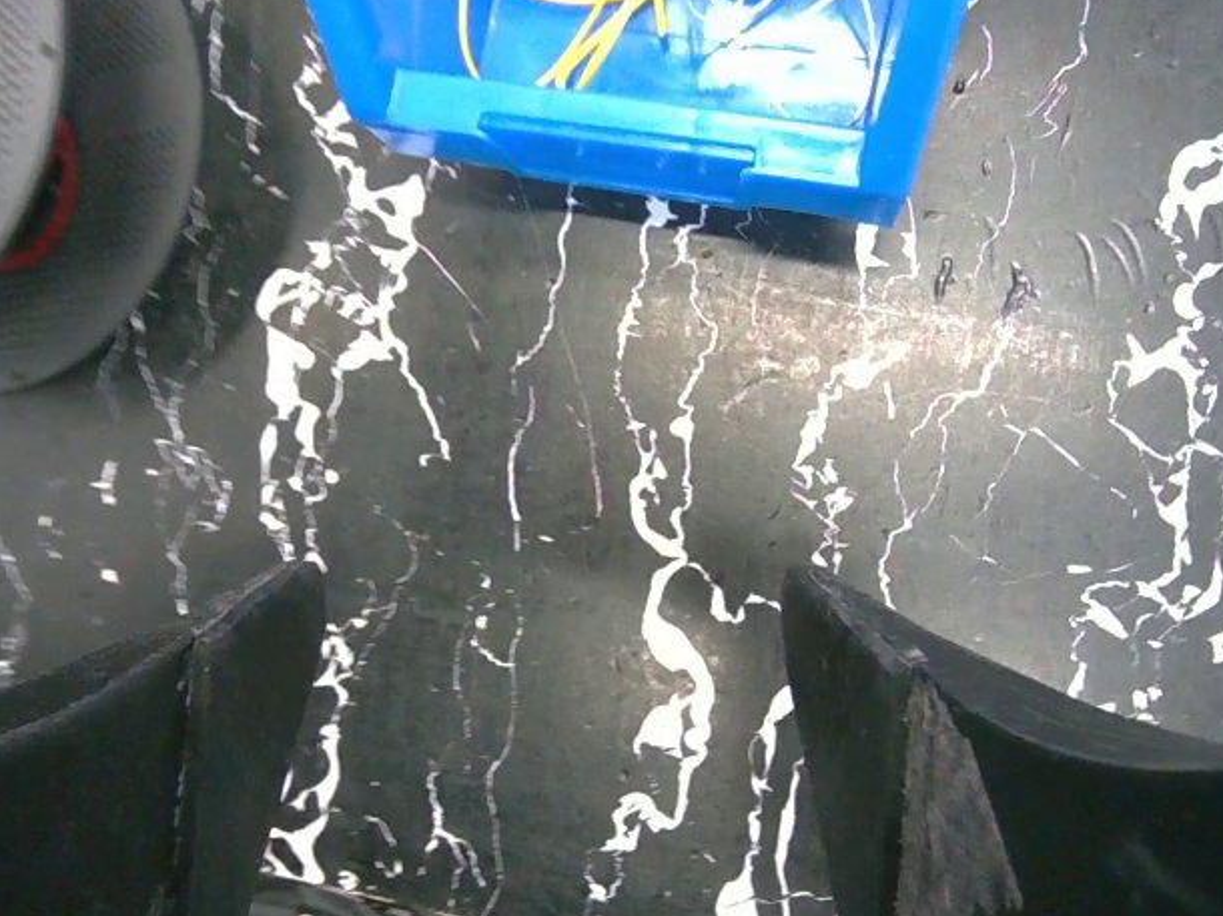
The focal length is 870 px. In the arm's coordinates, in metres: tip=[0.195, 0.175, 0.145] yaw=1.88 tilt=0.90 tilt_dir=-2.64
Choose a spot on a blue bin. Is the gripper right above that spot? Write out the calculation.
Blue bin: at (770, 141)
Where the gripper would land: (660, 535)
Offset right in the image: about 0.037 m
Offset up in the image: about 0.102 m
Image right, in the arm's axes = (cos(yaw), sin(yaw)) = (cos(1.88), sin(1.88)) = (-0.304, 0.953)
Image up, in the arm's axes = (-sin(yaw), cos(yaw)) = (-0.953, -0.304)
Move = offset right * image right + offset up * image up = 0.037 * (-0.304, 0.953) + 0.102 * (-0.953, -0.304) = (-0.108, 0.004) m
Goal = tip + move = (0.195, 0.175) + (-0.108, 0.004) = (0.087, 0.179) m
Length of the move = sqrt((-0.108)^2 + 0.004^2) = 0.108 m
Lined up (within 0.02 m)? 0.108 >= 0.02, so no
